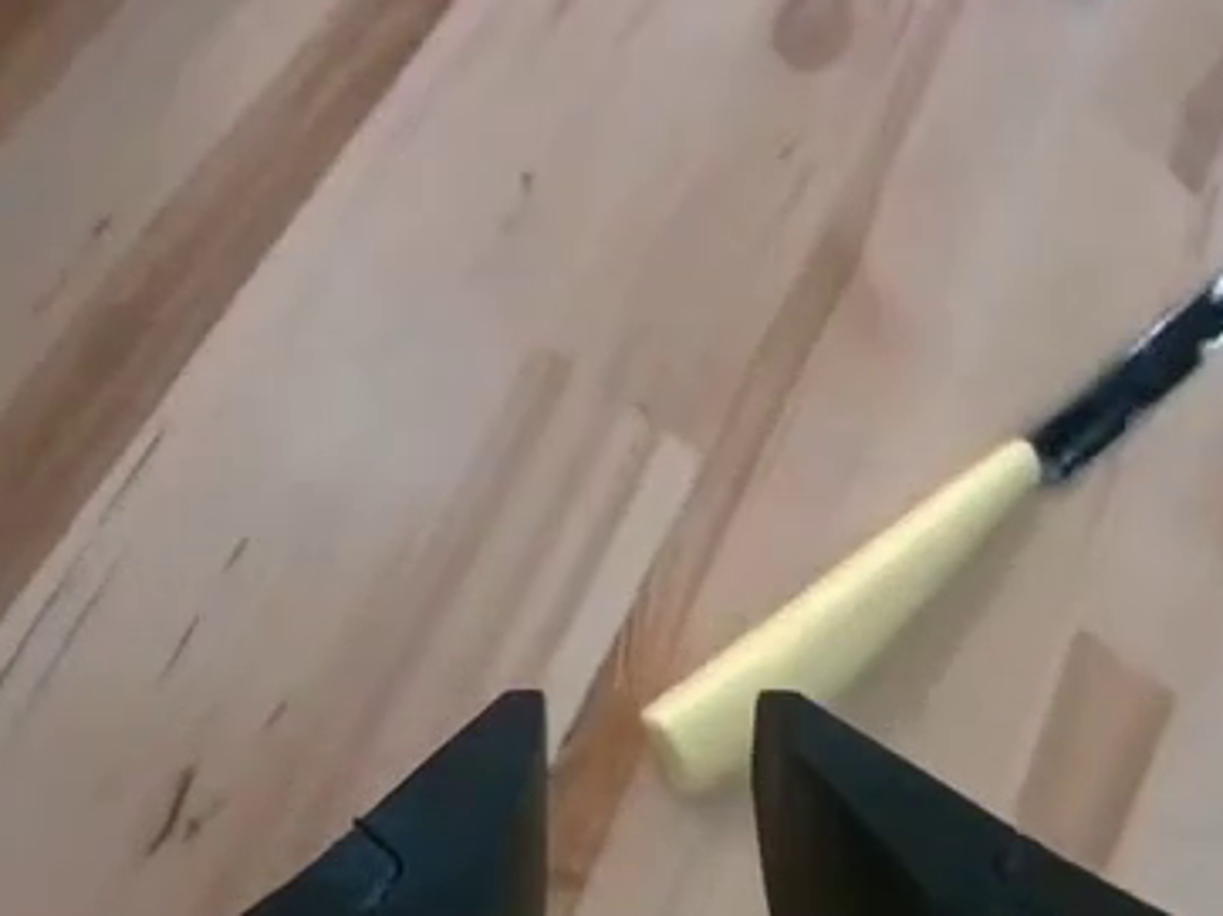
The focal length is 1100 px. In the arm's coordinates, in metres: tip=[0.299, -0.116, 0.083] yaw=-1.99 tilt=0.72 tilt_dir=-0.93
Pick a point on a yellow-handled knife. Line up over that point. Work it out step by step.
Yellow-handled knife: at (809, 650)
Where the gripper would land: (434, 796)
Offset right in the picture ≈ 0.067 m
Offset up in the picture ≈ 0.027 m
Picture right, in the arm's axes = (cos(yaw), sin(yaw)) = (cos(-1.99), sin(-1.99)) = (-0.407, -0.913)
Picture up, in the arm's axes = (-sin(yaw), cos(yaw)) = (0.913, -0.407)
Move = offset right × picture right + offset up × picture up = 0.067 × (-0.407, -0.913) + 0.027 × (0.913, -0.407) = (-0.003, -0.072) m
Goal = tip + move = (0.299, -0.116) + (-0.003, -0.072) = (0.296, -0.188) m
Length of the move = √((-0.003)² + (-0.072)²) = 0.072 m
Lined up before moving (within 0.02 m)? 0.072 ≥ 0.02, so no
